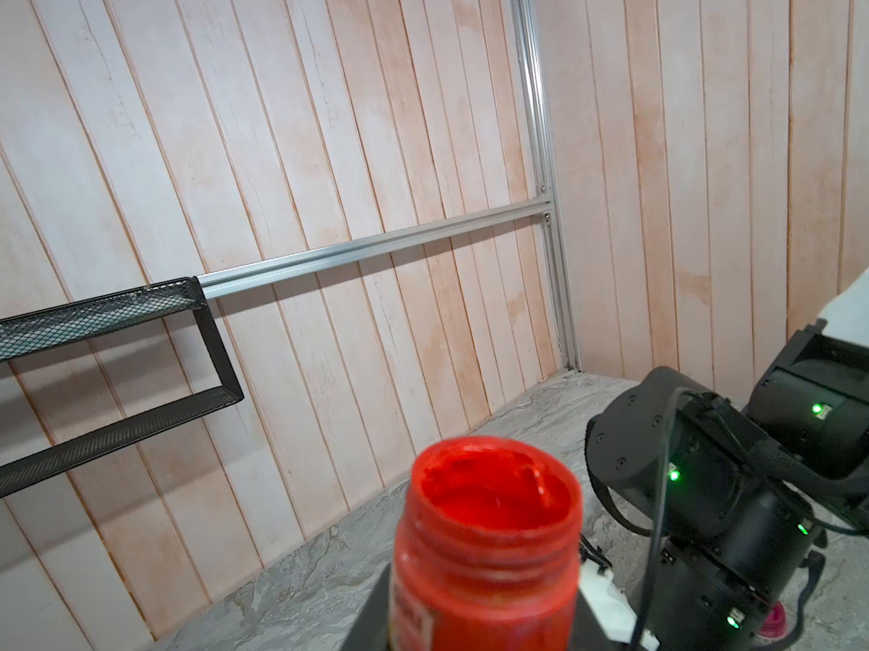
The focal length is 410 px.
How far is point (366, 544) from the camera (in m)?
0.562
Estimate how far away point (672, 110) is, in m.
0.680
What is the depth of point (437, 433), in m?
0.765
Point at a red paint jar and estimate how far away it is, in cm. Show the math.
Position in the image: (497, 647)
Endpoints: (393, 563), (578, 574)
Apparent size = sqrt((578 - 393)^2 + (574 - 563)^2) = 185 px
Real size: about 2.8 cm
Distance = focal length * real size / apparent size = 410 * 2.8 / 185 = 6.2 cm
